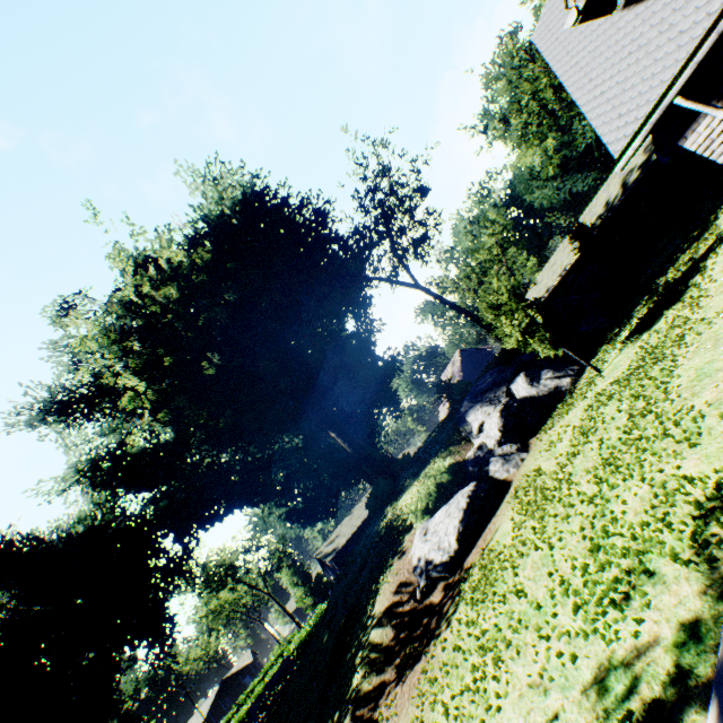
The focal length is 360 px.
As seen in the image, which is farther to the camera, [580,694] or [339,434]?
[339,434]

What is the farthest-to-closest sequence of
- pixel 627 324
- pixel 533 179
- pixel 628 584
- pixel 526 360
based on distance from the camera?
pixel 533 179 → pixel 526 360 → pixel 627 324 → pixel 628 584

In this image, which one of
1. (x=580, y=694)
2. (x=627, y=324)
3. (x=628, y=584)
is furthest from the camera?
(x=627, y=324)

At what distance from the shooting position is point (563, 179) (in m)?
75.4

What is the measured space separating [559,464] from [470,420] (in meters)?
6.99

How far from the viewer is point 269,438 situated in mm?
27547

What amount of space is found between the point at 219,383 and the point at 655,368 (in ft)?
82.9

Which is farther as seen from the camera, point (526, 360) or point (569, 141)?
point (569, 141)

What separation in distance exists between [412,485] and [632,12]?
17.2 m

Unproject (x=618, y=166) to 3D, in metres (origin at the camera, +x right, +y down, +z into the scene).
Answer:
(4.83, -3.66, 6.79)

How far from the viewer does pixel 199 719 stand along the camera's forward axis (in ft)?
249

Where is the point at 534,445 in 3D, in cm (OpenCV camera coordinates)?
(645, 313, 1345)

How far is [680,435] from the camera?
18.9ft

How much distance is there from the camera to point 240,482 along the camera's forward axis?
95.7ft

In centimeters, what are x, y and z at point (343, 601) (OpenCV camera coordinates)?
(-89, 1225, 1845)

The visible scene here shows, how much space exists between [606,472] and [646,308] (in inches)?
355

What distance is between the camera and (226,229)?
27.4 meters

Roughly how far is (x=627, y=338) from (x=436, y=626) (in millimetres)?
11106

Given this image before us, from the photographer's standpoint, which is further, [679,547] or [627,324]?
[627,324]

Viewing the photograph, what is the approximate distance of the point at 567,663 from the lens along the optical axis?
14.7 feet

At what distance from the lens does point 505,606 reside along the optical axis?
6.86 meters

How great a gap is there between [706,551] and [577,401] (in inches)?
377

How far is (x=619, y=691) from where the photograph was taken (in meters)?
3.58
